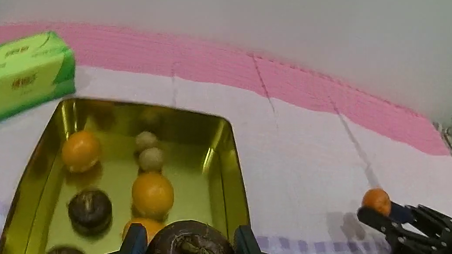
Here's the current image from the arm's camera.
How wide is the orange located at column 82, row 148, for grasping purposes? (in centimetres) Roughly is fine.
Approximately 4 cm
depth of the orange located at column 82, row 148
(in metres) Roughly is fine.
Approximately 0.23 m
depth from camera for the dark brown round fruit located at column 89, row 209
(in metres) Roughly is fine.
Approximately 0.20 m
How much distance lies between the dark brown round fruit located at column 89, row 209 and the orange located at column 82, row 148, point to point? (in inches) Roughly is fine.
Approximately 2 in
